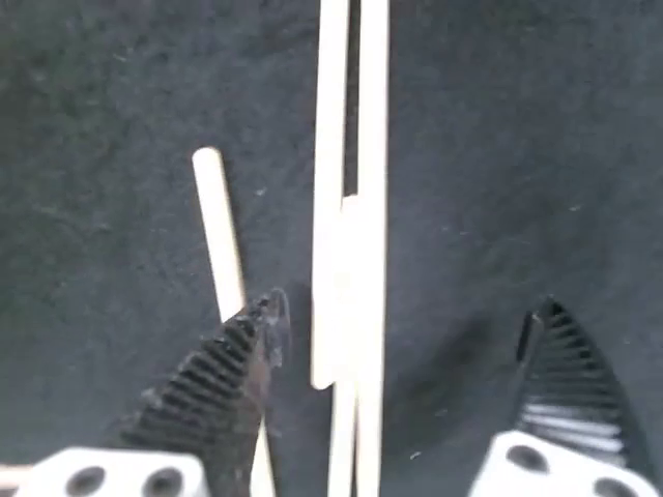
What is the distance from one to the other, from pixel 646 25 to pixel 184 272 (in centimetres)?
13.5

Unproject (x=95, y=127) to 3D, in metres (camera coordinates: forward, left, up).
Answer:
(0.113, 0.055, 0.027)

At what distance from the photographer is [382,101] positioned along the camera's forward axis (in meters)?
0.12

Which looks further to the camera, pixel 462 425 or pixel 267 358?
pixel 462 425

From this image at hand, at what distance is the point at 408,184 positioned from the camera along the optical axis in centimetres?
12.5

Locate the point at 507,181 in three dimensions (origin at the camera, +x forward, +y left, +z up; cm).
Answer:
(12.8, -4.9, 1.6)

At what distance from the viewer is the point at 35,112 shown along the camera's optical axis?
4.33 inches

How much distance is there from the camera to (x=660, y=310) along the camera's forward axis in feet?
0.48

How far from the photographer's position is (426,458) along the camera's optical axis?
6.29 inches

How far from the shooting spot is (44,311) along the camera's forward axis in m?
0.13

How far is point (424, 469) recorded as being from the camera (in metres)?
0.16

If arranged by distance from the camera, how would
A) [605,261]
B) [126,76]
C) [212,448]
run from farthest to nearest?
[605,261]
[126,76]
[212,448]

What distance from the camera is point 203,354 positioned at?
0.10 meters

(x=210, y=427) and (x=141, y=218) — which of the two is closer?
(x=210, y=427)

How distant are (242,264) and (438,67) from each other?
0.234 feet

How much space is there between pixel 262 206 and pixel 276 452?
8.3cm

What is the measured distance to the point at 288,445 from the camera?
0.498ft

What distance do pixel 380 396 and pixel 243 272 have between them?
0.06 meters

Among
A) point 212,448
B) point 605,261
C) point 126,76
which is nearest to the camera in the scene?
point 212,448

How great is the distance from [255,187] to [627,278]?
0.373ft

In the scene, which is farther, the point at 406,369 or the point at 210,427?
the point at 406,369

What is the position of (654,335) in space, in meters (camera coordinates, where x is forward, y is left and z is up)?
(0.151, -0.105, -0.030)

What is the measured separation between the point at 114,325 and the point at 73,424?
0.119 feet
